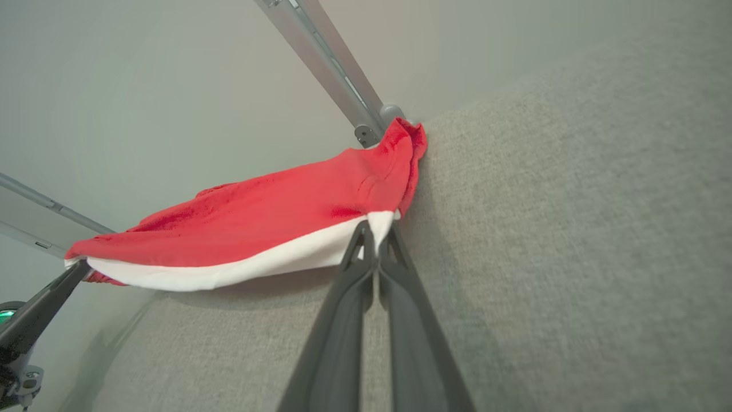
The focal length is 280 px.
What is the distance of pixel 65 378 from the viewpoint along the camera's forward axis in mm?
307

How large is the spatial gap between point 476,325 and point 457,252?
0.037 meters

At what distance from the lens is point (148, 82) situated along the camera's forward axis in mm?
473

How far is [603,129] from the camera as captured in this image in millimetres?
149

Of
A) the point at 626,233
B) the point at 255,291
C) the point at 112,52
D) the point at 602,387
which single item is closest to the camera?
the point at 602,387

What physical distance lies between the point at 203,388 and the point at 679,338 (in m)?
0.231

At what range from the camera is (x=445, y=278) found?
0.453 feet

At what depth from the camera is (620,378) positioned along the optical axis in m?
0.086

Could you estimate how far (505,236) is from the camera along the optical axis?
0.137 meters

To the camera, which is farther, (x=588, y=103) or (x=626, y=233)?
(x=588, y=103)

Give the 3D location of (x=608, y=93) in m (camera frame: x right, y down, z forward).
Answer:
(0.141, -0.066, 0.162)

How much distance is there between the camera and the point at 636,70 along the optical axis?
0.532 ft

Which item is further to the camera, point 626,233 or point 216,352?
point 216,352

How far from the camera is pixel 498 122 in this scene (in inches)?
7.66

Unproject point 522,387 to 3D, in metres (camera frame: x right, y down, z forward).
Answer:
(0.054, 0.063, 0.098)

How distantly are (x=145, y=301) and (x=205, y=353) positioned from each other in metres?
0.177

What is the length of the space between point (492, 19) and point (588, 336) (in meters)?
0.426
